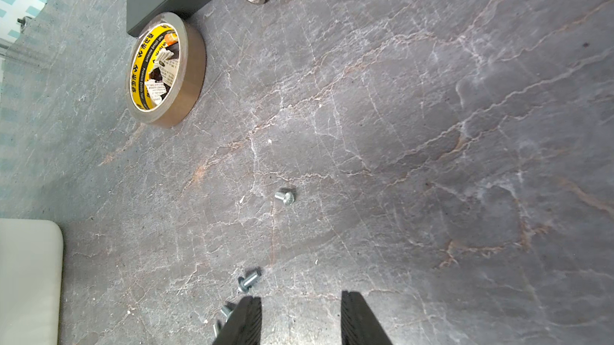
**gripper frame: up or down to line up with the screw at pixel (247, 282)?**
Down.

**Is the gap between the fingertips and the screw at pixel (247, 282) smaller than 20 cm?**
Yes.

